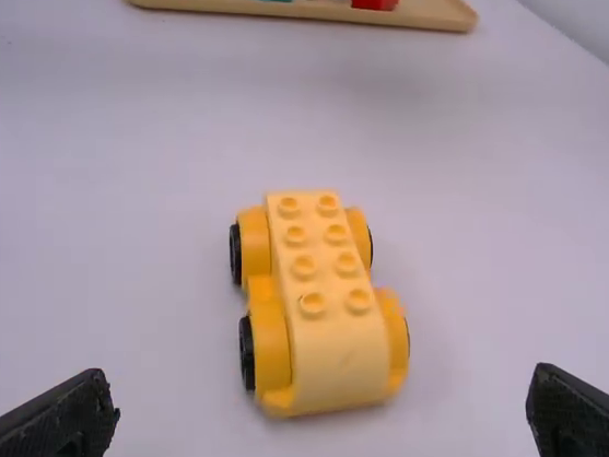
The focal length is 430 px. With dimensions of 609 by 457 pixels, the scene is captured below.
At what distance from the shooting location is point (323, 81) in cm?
34.8

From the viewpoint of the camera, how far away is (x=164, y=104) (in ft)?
0.965

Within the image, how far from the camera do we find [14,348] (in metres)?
0.164

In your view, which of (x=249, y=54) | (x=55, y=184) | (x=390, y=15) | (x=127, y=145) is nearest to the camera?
(x=55, y=184)

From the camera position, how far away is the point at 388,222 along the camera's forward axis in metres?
0.241

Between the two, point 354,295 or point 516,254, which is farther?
point 516,254

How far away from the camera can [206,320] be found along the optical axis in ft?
0.601

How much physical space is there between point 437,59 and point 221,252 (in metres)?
0.316

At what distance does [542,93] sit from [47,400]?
1.447 ft

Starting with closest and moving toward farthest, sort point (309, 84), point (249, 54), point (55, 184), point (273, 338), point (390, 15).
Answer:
point (273, 338) < point (55, 184) < point (309, 84) < point (249, 54) < point (390, 15)

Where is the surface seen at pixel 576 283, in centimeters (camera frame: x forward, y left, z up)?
(22.6, -14.7, -3.0)

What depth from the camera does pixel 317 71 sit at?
1.177 feet

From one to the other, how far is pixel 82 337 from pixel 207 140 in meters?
0.144

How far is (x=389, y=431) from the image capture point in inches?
6.27

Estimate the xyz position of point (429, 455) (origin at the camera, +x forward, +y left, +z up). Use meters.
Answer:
(0.154, -0.046, -0.084)

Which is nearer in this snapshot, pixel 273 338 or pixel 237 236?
pixel 273 338

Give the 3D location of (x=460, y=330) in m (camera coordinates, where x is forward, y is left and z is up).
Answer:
(0.195, -0.072, -0.047)

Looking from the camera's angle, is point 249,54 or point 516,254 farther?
point 249,54

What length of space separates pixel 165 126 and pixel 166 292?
5.15 inches

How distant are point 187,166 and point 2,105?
127 millimetres

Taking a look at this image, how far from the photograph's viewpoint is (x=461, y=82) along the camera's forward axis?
38.2 cm

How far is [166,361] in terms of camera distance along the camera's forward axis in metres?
0.168

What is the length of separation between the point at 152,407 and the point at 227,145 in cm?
16.5
